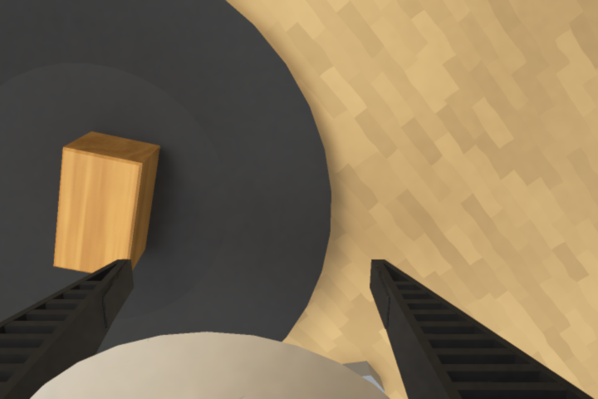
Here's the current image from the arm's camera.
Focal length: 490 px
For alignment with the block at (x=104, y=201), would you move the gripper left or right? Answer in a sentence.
To reach the block at (x=104, y=201), the hand has to go left.
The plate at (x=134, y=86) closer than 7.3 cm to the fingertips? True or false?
False.
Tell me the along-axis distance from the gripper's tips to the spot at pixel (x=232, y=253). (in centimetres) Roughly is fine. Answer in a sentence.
In the gripper's forward direction, the gap from the tips to the spot at pixel (x=232, y=253) measures 10 cm.
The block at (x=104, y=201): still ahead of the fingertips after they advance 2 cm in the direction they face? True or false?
True.
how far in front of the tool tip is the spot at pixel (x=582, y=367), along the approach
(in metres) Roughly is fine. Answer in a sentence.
In the pointing direction, the distance still to close between the jaws and the spot at pixel (x=582, y=367) is 0.11 m.
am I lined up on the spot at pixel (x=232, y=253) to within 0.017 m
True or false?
False.
